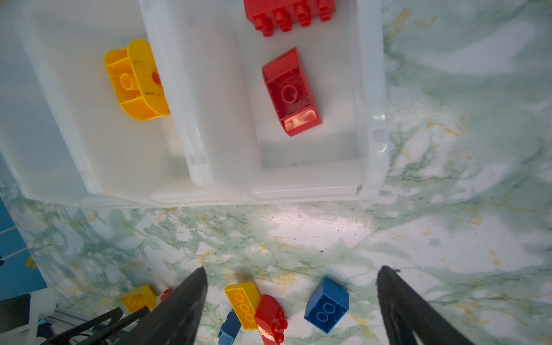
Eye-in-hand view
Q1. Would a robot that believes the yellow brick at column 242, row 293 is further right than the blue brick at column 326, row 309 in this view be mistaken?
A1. yes

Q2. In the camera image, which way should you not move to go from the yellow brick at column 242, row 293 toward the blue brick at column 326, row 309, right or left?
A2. left

